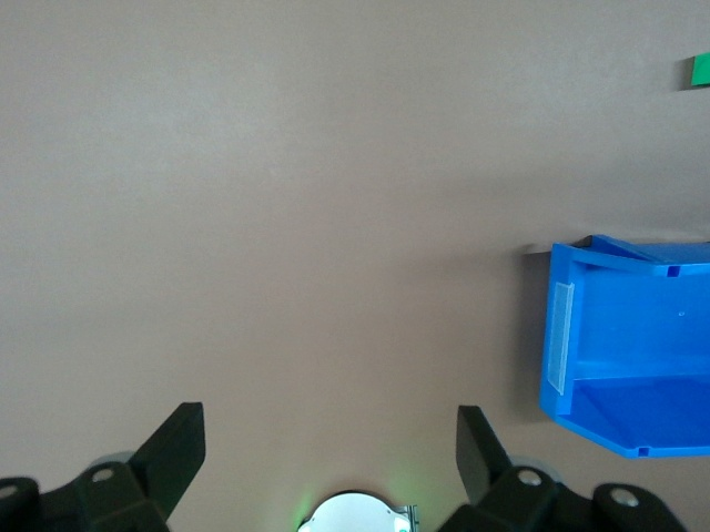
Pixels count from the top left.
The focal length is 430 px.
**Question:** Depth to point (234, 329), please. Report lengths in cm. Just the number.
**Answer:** 60.2

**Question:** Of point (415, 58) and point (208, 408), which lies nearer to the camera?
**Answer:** point (415, 58)

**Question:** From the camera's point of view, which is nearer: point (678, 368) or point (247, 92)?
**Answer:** point (247, 92)

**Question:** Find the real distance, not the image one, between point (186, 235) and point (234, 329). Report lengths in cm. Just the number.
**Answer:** 14.4

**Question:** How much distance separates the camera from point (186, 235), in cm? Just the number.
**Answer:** 56.8

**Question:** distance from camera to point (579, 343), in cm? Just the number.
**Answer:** 61.1

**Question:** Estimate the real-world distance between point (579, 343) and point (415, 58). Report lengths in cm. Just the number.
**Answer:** 44.7

